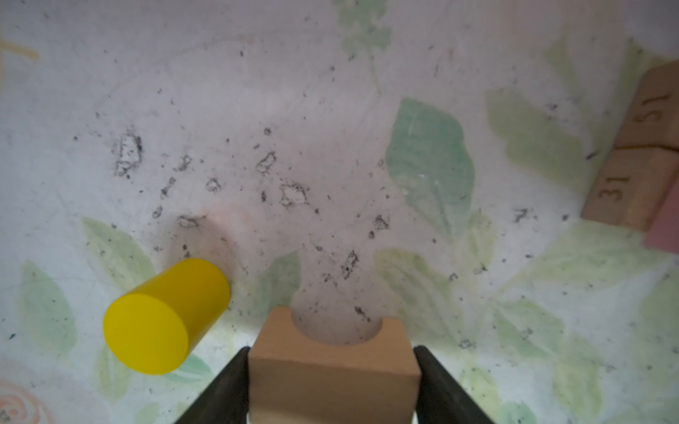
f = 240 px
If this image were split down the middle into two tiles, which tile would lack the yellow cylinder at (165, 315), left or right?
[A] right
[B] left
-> [A] right
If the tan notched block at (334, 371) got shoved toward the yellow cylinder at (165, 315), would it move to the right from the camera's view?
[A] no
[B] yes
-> [A] no
